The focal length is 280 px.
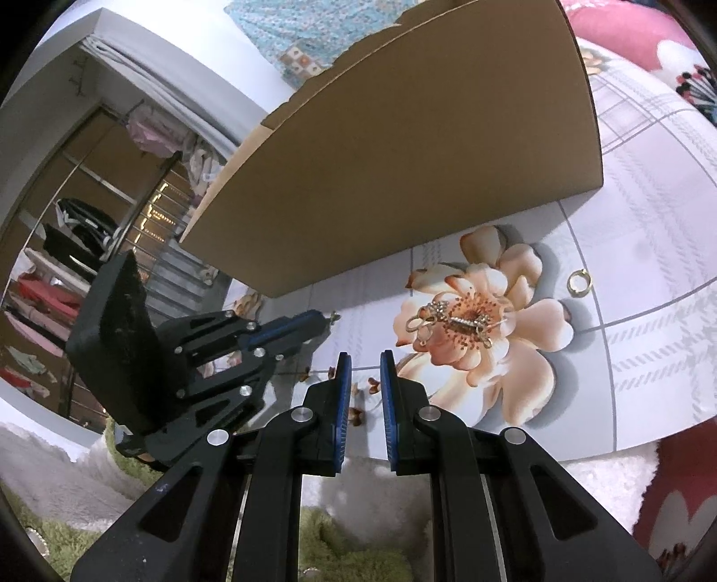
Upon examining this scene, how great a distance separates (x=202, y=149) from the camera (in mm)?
1578

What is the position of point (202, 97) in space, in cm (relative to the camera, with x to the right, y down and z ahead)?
(-106.9, -129.3, 121.1)

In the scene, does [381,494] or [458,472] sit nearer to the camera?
[458,472]

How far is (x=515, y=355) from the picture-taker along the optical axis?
0.305 feet

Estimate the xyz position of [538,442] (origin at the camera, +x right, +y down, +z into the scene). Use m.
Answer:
(0.059, 0.050, 0.071)

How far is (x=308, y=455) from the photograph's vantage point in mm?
64

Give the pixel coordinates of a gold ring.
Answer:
[579,283]

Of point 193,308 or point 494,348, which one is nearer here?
point 494,348

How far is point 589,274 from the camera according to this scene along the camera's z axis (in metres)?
0.081

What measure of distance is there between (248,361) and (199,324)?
0.203 feet

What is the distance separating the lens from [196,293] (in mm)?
2264

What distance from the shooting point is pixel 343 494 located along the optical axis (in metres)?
0.108

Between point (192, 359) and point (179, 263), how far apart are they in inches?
102.36

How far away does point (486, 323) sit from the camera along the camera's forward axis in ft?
0.351

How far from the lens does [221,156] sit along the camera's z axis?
1578 mm

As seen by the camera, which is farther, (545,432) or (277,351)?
(277,351)

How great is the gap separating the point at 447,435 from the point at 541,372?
0.148 ft

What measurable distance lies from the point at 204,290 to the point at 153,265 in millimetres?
582
